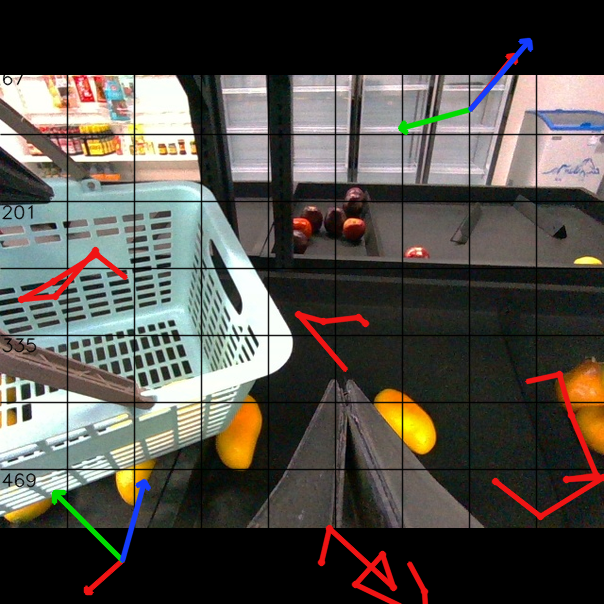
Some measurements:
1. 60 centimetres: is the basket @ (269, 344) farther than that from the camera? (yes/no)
no
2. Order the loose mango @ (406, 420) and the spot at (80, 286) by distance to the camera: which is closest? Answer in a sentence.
When the loose mango @ (406, 420) and the spot at (80, 286) are compared by distance to the camera, the closer is the spot at (80, 286).
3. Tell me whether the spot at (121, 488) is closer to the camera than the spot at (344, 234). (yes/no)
yes
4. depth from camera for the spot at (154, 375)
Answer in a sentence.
Along the camera's viewing axis, the spot at (154, 375) is 48.3 centimetres out.
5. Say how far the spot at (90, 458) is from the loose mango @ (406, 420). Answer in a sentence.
Measured point to point, the spot at (90, 458) and the loose mango @ (406, 420) are 42.4 centimetres apart.
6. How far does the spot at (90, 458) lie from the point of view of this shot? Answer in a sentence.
In camera coordinates, the spot at (90, 458) has a depth of 31.1 centimetres.
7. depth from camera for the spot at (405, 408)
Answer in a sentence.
The distance from the camera to the spot at (405, 408) is 58.2 centimetres.
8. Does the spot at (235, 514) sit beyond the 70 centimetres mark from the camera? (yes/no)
no
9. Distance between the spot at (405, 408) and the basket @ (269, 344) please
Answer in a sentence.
The Euclidean distance from the spot at (405, 408) to the basket @ (269, 344) measures 35.4 centimetres.
